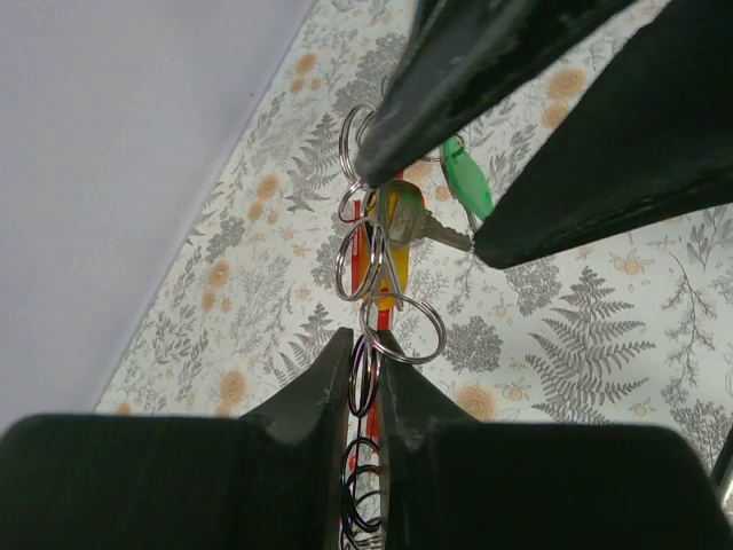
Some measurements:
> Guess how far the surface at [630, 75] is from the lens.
9 cm
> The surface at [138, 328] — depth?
70 cm
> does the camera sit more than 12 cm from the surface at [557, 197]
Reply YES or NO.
NO
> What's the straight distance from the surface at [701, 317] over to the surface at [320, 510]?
41 cm
